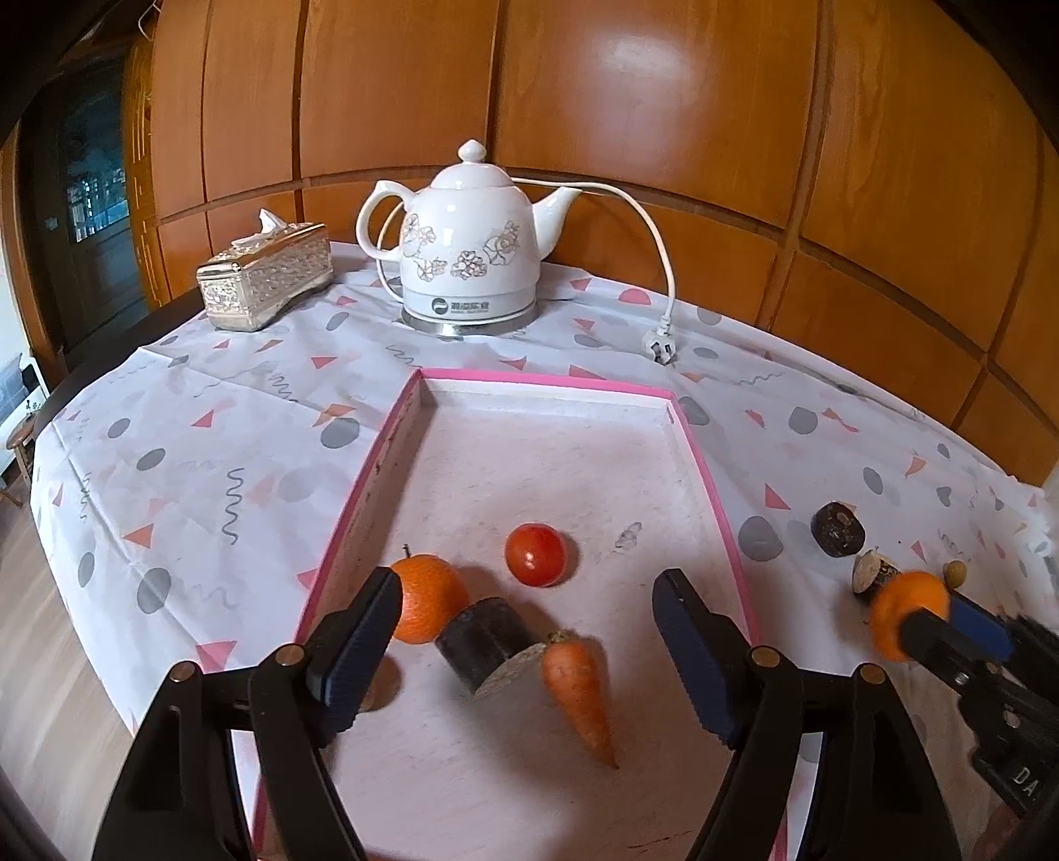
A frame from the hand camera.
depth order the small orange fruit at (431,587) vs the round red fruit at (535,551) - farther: round red fruit
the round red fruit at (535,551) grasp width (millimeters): 28
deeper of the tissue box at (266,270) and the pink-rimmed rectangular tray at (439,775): tissue box
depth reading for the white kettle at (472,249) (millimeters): 332
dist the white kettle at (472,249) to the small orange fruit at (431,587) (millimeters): 304
